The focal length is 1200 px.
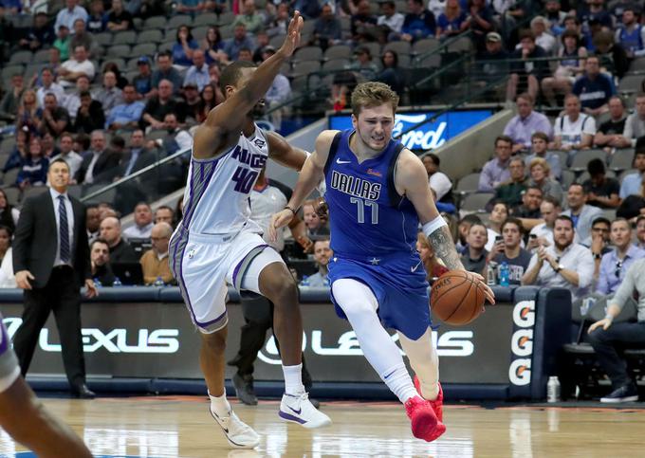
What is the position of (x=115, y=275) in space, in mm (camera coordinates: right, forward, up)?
(-2299, 13312, -515)

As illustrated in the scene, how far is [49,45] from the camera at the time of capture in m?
23.5

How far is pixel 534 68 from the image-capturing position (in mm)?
16688

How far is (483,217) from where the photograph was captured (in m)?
14.4

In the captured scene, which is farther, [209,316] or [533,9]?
[533,9]

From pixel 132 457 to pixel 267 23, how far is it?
1500 centimetres

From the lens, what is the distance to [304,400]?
22.3 feet

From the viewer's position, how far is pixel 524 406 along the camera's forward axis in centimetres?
1022

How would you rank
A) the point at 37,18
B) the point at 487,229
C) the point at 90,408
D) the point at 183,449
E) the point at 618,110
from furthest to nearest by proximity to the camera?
the point at 37,18 > the point at 618,110 > the point at 487,229 > the point at 90,408 > the point at 183,449

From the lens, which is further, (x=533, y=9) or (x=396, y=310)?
(x=533, y=9)

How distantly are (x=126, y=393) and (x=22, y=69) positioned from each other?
1238 centimetres

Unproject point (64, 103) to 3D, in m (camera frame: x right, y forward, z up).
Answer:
(-4.42, 20.61, 2.15)

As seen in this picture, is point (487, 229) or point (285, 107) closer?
point (487, 229)

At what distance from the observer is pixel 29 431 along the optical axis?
12.4 feet

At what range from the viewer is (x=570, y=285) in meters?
11.5

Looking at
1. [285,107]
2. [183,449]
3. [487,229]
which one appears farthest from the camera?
[285,107]

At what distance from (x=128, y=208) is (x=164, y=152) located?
3.16ft

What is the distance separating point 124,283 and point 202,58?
713cm

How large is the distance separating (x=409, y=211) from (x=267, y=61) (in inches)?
47.7

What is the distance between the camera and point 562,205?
13.8m

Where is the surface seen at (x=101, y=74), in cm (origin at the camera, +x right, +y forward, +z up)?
(-396, 2148, 277)

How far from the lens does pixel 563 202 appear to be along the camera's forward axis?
14102 mm

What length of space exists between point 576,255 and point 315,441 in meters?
4.79
